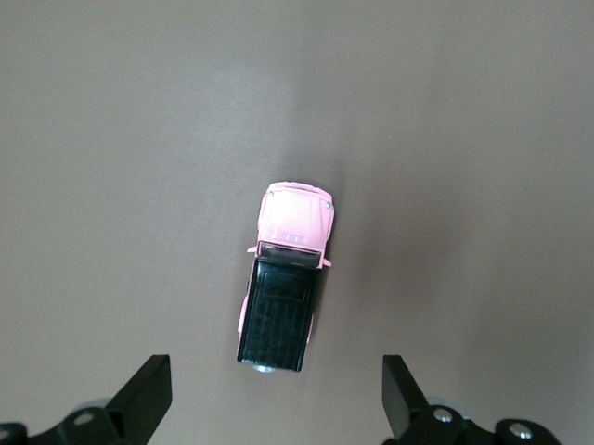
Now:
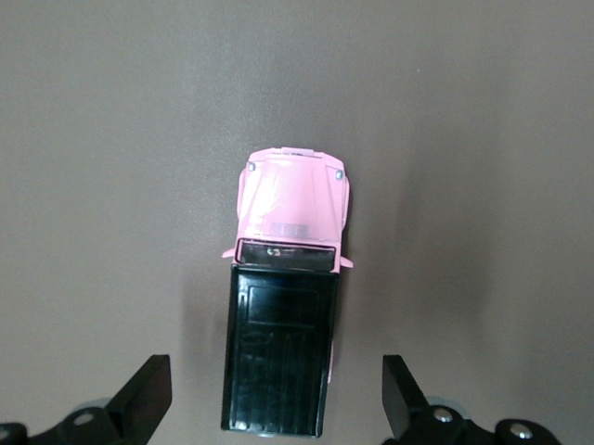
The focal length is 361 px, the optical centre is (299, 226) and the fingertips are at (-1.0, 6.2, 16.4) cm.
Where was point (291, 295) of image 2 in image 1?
[290, 279]
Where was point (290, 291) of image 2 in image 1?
[289, 277]
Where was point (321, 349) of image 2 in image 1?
[305, 315]
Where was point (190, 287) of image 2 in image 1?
[219, 268]
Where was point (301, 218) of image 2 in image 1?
[300, 231]
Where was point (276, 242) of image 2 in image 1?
[283, 245]
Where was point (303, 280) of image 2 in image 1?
[299, 271]
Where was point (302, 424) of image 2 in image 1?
[289, 362]
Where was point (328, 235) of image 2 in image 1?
[316, 243]
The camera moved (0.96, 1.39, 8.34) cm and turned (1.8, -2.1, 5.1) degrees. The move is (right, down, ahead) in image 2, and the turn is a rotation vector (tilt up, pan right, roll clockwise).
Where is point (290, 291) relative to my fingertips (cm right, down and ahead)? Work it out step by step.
Match in image 1: (289, 277)
Lens distortion: small, but the shift is too small to rely on once the turn is undone
Depth ~ 14.6 cm
Right of the camera = (x - centre x) * depth / focal length = (290 - 299) * 14.6 / 361 = -0.4 cm
Down from the camera = (y - centre y) * depth / focal length = (291 - 226) * 14.6 / 361 = 2.6 cm
From the fingertips = (right, down, depth) - fingertips = (-0.4, 2.6, 14.6) - (-1.0, 6.2, 16.4) = (0.6, -3.6, -1.8) cm
Would closing now pinch that exact spot? no
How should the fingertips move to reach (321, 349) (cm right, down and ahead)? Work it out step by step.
Match in image 1: (305, 315)
Lens distortion: small
Without the rotation = (305, 315) rotated by (-1.8, 2.1, -5.1) degrees = (327, 326)
Disparity in y = 326 - 349 = -23 px
Pixels from centre = 326 - 226 = 100 px
Depth = (focal length * move down - pixels from centre * move ahead) / disparity = (361 * 1.39 - 100 * 8.34) / (-23) = (501.79 - 834) / (-23) = -332.21 / (-23) = 14.4 cm
Right of the camera = (x - centre x) * depth / focal length = (321 - 299) * 14.4 / 361 = 0.9 cm
Down from the camera = (y - centre y) * depth / focal length = (349 - 226) * 14.4 / 361 = 4.9 cm
From the fingertips = (right, down, depth) - fingertips = (0.9, 4.9, 14.4) - (-1.0, 6.2, 16.4) = (1.9, -1.3, -2.0) cm
Would closing now pinch that exact spot? maybe
